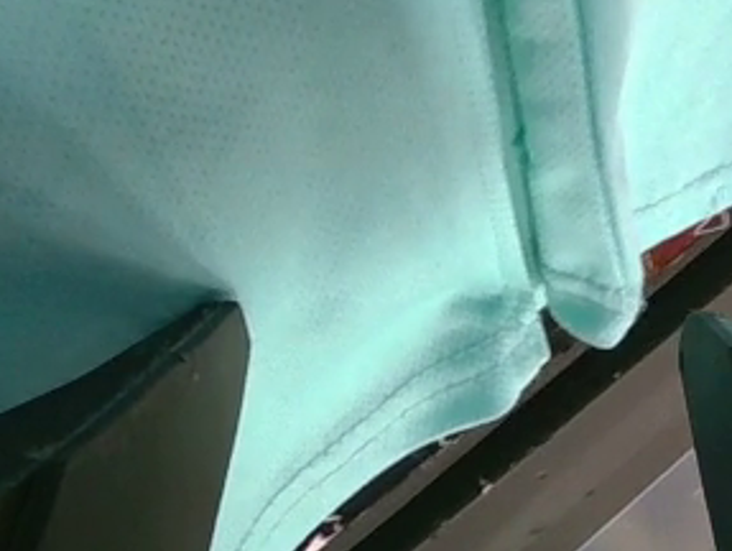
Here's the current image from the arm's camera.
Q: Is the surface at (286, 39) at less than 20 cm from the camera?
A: yes
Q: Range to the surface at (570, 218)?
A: 17.2 cm
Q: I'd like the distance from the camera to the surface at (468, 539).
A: 30.4 cm
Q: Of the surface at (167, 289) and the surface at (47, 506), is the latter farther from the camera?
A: no
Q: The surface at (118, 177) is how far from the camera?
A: 12.3 cm
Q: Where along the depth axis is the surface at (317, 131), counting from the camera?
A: 13.8 cm
